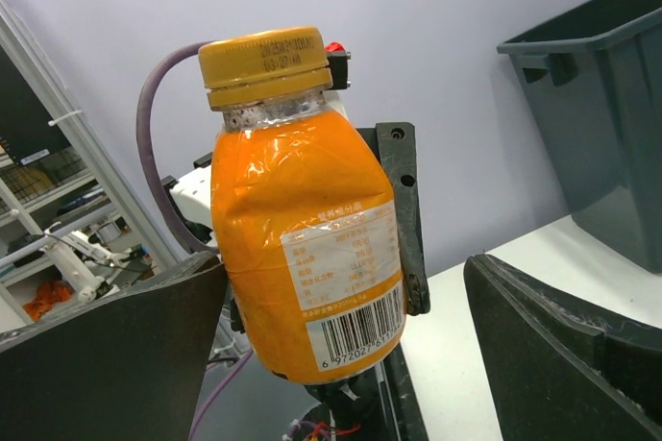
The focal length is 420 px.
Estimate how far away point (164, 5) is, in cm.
63.5
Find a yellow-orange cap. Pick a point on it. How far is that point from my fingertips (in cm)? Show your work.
Where the fingertips would meet: at (345, 261), depth ≈ 14.9 cm
Yellow-orange cap: at (265, 61), depth ≈ 12.0 cm
Ahead = object depth - fingertip depth = 12.0 - 14.9 = -2.9 cm
Right of the fingertips ≈ -2.2 cm
Down from the fingertips ≈ -6.1 cm
Straight-line distance = √(ahead² + right² + down²) = √((-2.9)² + (-2.2)² + (-6.1)²) = 7.1 cm
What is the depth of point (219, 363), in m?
0.820
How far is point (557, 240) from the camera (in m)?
0.731
